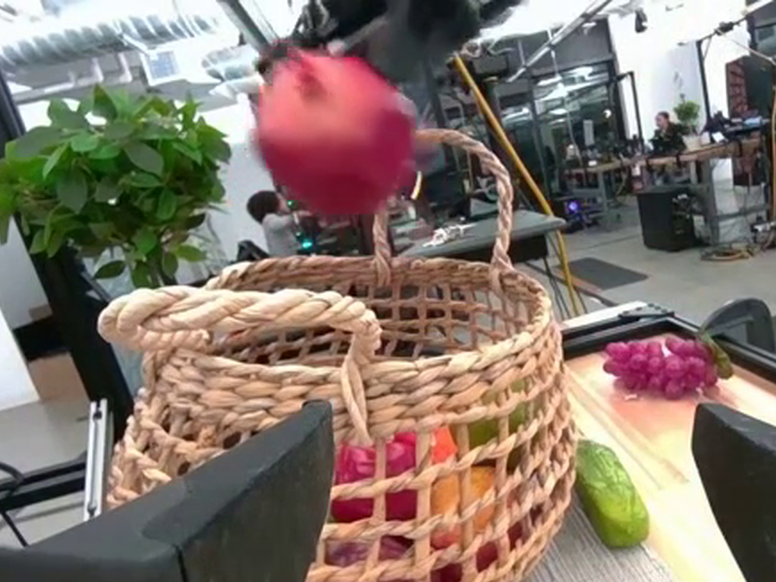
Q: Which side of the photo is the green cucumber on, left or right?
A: right
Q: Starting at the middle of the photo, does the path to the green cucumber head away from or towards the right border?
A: towards
